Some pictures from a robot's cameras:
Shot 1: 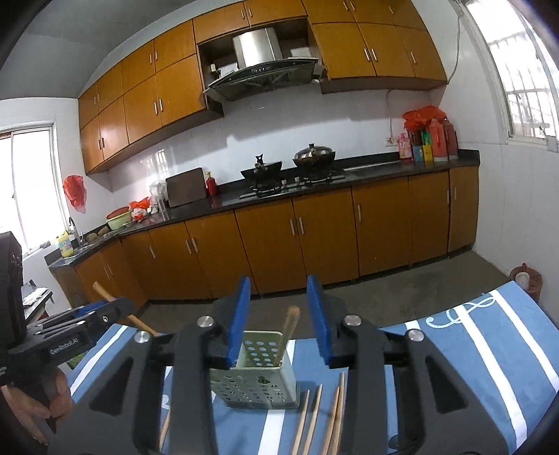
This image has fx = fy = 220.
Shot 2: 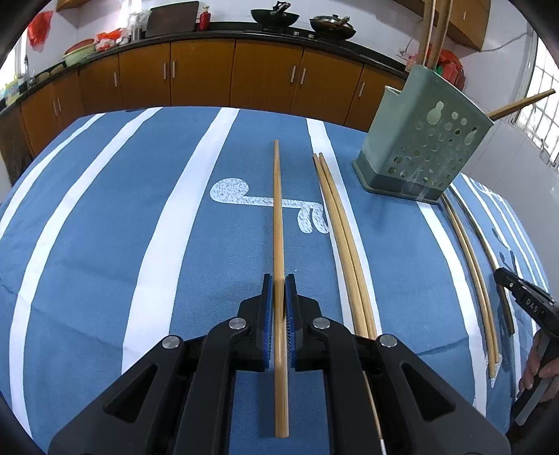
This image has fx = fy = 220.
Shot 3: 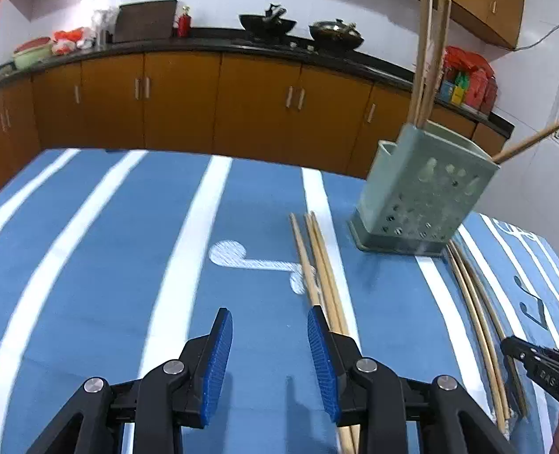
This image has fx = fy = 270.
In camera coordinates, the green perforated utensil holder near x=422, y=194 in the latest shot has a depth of 24 centimeters.
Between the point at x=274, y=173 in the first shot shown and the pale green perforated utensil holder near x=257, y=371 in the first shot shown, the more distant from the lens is the point at x=274, y=173 in the first shot shown.
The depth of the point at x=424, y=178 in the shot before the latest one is 21 centimeters.
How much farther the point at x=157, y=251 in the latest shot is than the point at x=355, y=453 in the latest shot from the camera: 11 centimeters.
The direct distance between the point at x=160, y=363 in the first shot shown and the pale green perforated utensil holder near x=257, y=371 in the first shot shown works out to 19 centimeters.
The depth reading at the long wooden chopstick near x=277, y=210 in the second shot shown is 17 centimeters.
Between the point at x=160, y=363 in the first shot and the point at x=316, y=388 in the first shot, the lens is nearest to the point at x=160, y=363 in the first shot.
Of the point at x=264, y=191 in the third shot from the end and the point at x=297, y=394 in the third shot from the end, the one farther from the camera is the point at x=264, y=191 in the third shot from the end.
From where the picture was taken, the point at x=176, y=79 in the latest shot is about 112 centimeters away.
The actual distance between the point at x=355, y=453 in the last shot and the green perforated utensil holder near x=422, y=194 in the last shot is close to 23 centimeters.
